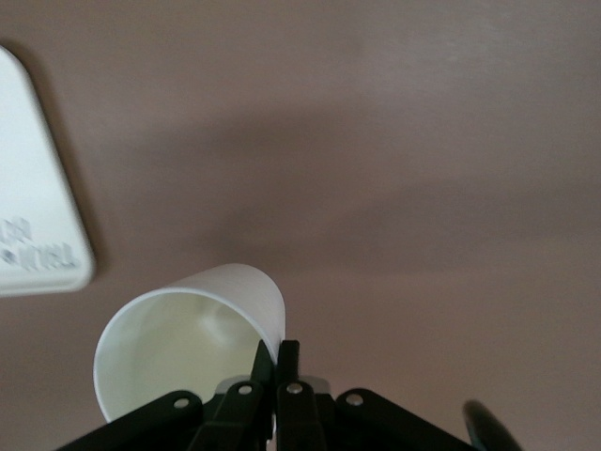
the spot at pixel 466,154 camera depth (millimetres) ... 272
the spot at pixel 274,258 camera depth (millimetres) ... 320
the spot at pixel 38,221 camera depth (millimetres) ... 329
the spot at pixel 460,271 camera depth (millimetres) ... 304
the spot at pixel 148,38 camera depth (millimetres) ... 270
